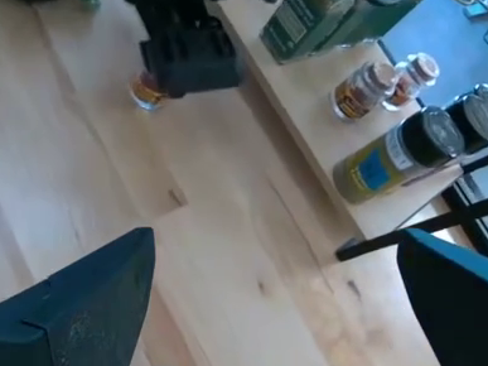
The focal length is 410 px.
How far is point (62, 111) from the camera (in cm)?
33.3
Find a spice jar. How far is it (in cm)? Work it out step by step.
Location: (362, 91)
Endpoints: (336, 114), (391, 66)
Apparent size = sqrt((391 - 336)**2 + (114 - 66)**2) = 73 px
True size ~ 6.7 cm
Distance = focal length * true size / apparent size = 410 * 6.7 / 73 = 37.6 cm
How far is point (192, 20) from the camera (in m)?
0.260
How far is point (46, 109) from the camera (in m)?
0.327
